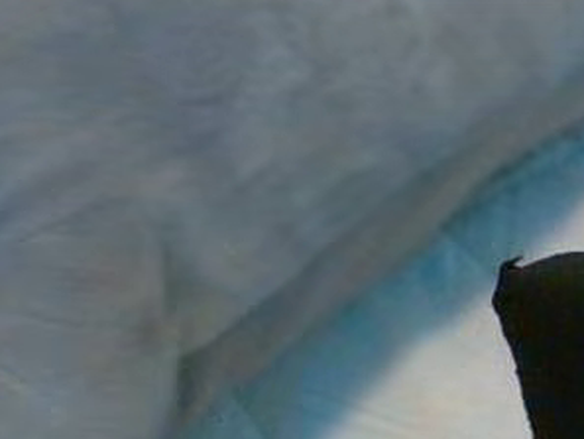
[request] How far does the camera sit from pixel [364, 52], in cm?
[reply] about 21.0 cm
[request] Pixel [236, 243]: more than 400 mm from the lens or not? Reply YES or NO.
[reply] NO
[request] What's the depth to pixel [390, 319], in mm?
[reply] about 294 mm
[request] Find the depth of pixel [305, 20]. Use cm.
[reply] about 20.4 cm
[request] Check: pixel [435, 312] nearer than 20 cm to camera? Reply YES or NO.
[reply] NO
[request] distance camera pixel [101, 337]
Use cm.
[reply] about 15.8 cm
